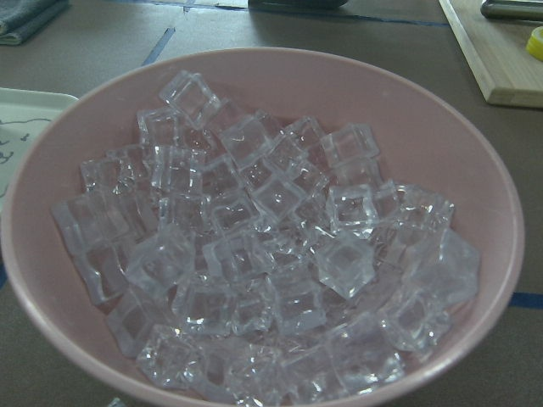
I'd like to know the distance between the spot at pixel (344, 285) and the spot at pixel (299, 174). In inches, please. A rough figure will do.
3 inches

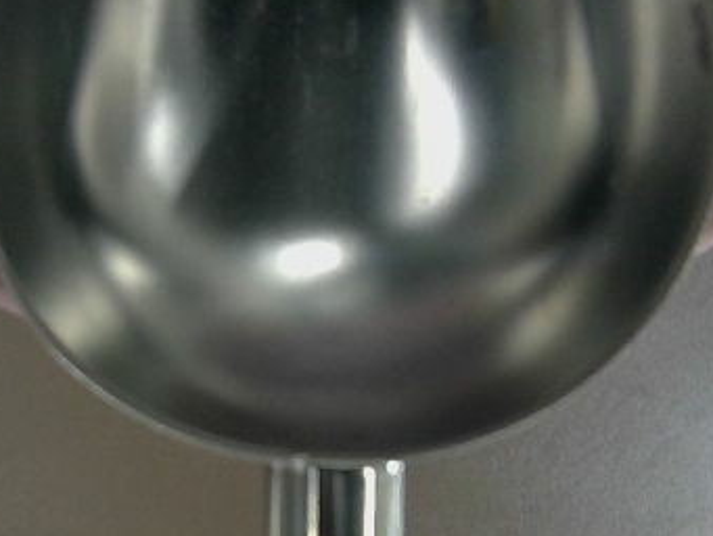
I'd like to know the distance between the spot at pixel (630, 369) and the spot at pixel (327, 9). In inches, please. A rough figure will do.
10 inches

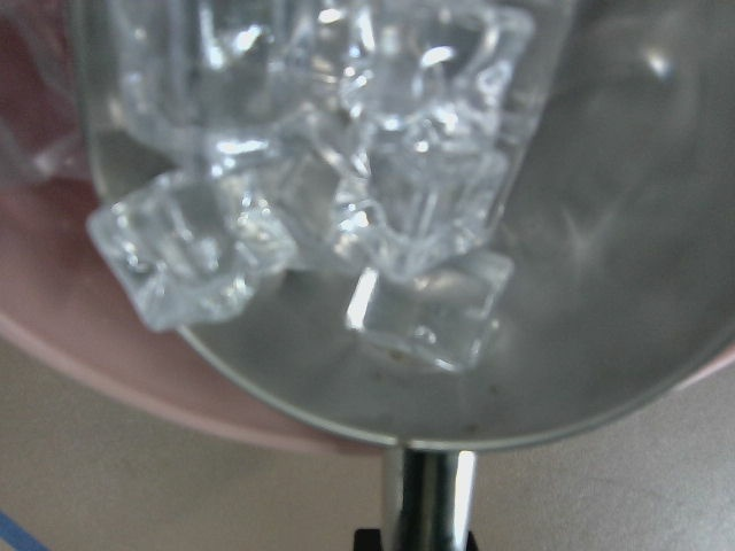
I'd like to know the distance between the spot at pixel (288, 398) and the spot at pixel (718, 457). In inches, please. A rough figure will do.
9 inches

